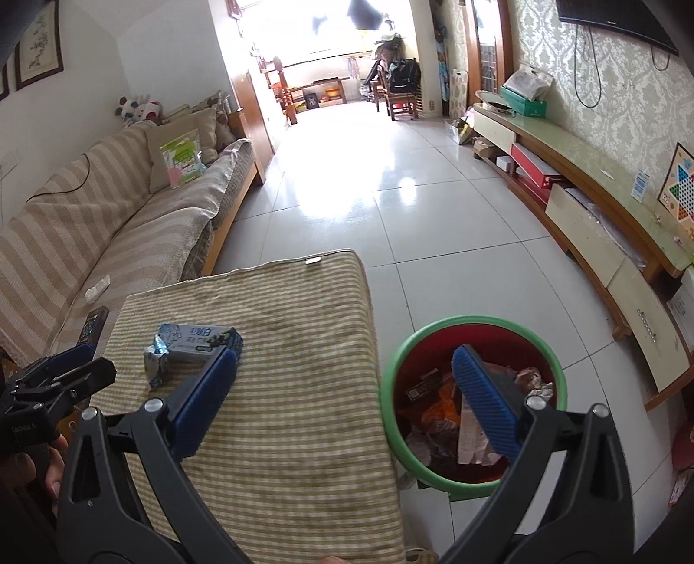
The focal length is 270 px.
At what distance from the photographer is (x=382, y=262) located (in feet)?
3.446

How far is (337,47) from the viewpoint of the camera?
3.052 metres

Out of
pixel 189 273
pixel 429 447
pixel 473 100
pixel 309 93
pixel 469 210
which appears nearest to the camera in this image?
pixel 429 447

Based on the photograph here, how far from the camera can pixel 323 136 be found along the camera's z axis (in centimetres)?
240.5

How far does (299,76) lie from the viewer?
3363mm

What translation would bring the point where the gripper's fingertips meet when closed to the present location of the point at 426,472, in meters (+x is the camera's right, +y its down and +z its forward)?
(0.082, 0.170, 0.079)

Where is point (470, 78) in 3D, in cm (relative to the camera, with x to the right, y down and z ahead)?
(109.2, -168.8, 168.6)

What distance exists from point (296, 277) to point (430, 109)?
9.273ft

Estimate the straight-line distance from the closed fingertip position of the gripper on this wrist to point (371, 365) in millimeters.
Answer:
195

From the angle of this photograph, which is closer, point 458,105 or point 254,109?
point 254,109

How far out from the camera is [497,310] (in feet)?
2.614

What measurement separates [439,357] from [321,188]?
4.599ft

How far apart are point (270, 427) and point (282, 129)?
318.2 cm

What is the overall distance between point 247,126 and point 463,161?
151.4 cm

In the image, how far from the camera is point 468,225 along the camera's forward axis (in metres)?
1.121

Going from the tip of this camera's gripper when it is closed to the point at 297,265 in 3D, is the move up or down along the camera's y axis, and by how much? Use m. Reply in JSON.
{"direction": "up", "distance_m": 0.047}

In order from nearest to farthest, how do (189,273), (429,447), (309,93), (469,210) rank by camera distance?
(429,447)
(189,273)
(469,210)
(309,93)

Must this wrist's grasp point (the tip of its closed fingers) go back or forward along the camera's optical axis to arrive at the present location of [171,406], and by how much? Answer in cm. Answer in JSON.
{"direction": "back", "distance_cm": 6.5}

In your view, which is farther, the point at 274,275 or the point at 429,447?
the point at 274,275

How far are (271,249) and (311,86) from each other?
371.8 cm

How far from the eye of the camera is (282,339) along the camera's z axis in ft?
1.137

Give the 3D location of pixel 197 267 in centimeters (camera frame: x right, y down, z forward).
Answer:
(-51.3, -1.7, 82.8)

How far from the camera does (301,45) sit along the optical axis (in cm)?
291.8

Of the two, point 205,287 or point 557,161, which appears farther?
point 557,161

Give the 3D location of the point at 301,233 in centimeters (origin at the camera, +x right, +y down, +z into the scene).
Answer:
(-21.5, -18.8, 128.6)

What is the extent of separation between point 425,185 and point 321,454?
1.455 metres

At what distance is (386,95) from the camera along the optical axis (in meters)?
2.375
